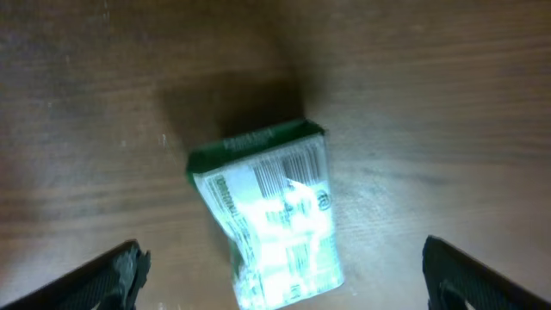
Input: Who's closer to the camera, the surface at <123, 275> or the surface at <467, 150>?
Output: The surface at <123, 275>
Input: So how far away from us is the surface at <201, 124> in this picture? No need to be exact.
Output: Roughly 13 cm
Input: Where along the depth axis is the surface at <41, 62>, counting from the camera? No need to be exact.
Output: Roughly 11 cm
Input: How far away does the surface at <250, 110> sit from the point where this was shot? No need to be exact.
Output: Roughly 12 cm
